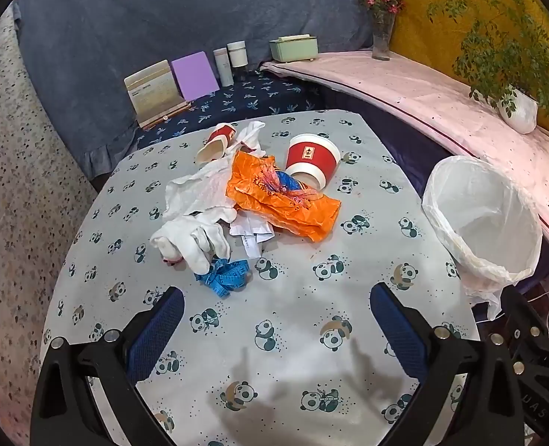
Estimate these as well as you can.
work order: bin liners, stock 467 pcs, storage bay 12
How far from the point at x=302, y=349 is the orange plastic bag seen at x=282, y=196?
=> 17.4 centimeters.
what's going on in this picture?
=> a robot gripper is over a table with a panda-print cloth, where paper cups, crumpled wrappers and tissues are piled up near a lined bin.
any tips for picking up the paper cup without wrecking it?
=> grip it gently around the sides, since paper crushes easily.
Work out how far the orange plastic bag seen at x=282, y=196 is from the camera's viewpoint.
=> 27.4 centimeters.
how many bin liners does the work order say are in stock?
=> it lists 467 pcs in stock.
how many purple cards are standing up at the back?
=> there's just one purple card.
